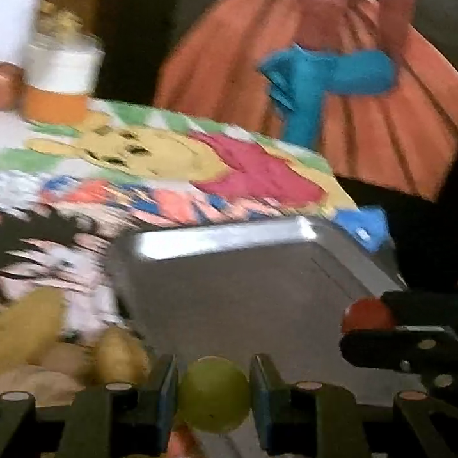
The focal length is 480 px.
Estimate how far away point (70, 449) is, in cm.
7.3
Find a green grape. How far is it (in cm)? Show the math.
Location: (213, 398)
Edge pixels: (214, 357), (214, 433)
Size in the image = 433 - 357 = 76 px
Physical size ~ 2.2 cm
Distance from the camera = focal length * physical size / size in the image = 480 * 2.2 / 76 = 13.9 cm
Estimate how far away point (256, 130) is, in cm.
84.0
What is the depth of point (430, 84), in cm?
78.5
